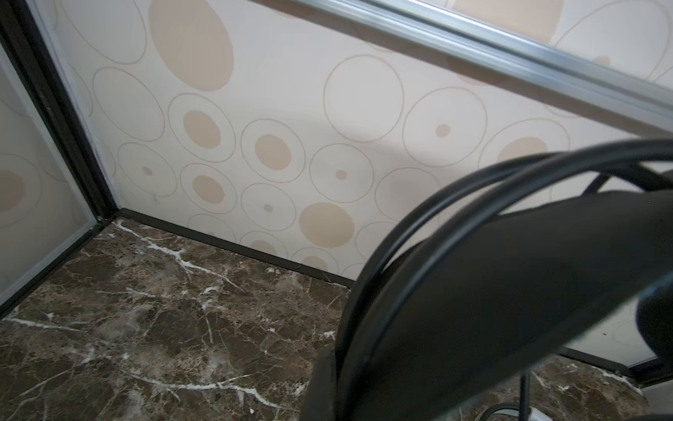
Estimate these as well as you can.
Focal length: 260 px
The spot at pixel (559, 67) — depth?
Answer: roughly 25.2 cm
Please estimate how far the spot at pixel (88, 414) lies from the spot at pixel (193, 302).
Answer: roughly 16.0 cm
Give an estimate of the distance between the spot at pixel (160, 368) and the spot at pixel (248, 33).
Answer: roughly 42.7 cm
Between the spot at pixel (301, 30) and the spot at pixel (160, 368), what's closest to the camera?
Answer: the spot at pixel (301, 30)
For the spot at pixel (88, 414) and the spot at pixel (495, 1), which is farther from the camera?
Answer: the spot at pixel (88, 414)
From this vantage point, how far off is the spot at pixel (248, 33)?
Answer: roughly 31.3 cm
